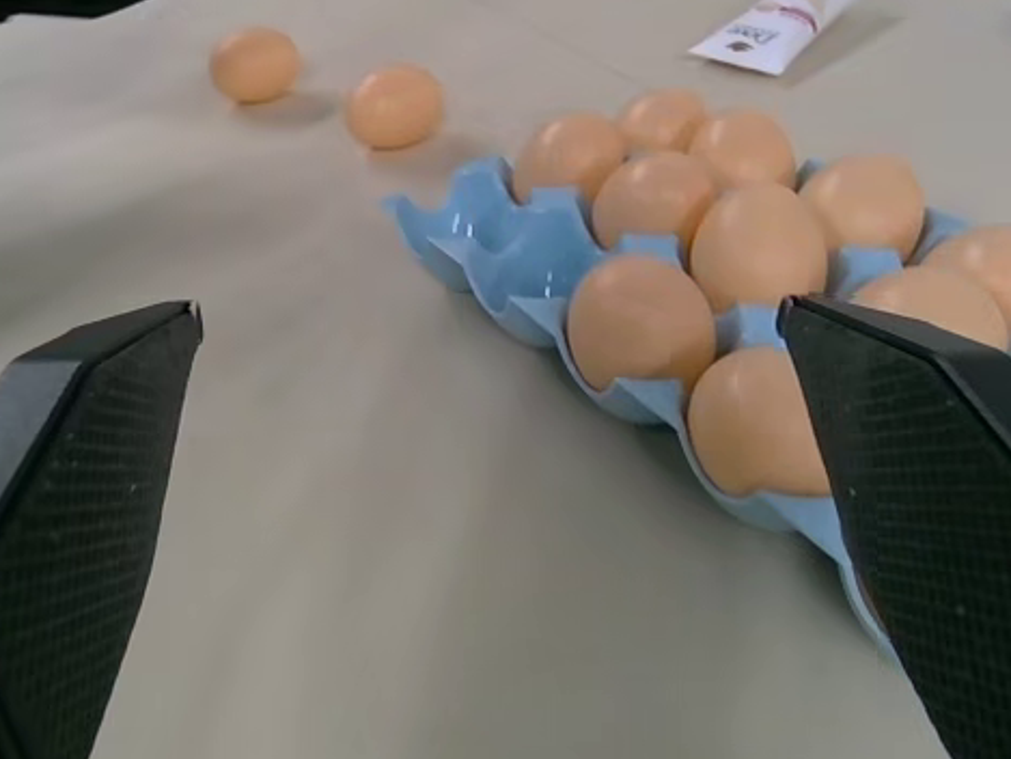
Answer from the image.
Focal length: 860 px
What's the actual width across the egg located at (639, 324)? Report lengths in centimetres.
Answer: Maybe 4.4 cm.
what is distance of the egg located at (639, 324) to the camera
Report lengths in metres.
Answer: Maybe 0.254 m.
